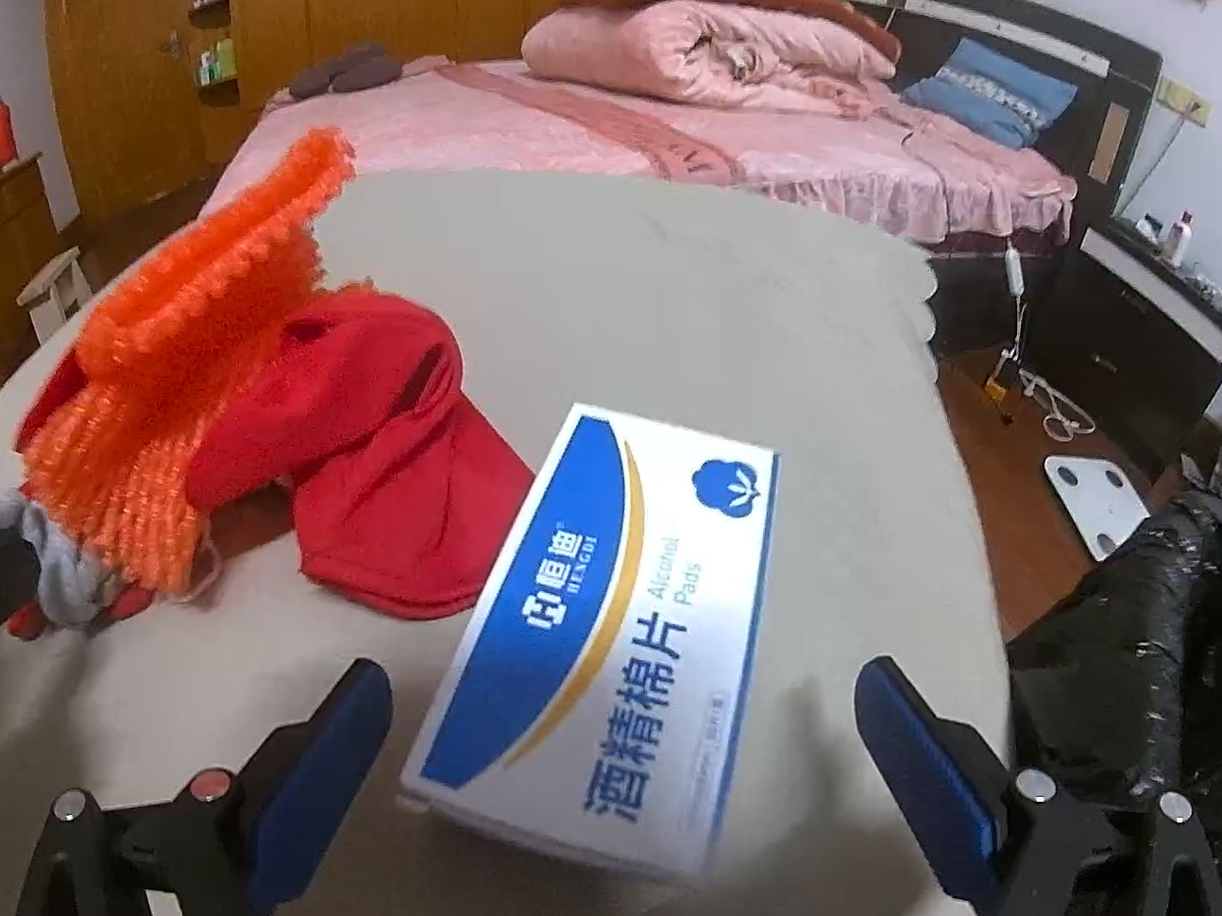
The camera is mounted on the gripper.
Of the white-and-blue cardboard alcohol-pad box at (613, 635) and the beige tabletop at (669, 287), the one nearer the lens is the white-and-blue cardboard alcohol-pad box.
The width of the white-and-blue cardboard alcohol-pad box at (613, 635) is 5.3 centimeters.
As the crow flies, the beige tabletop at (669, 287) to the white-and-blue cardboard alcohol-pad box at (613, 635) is 20.4 centimeters.
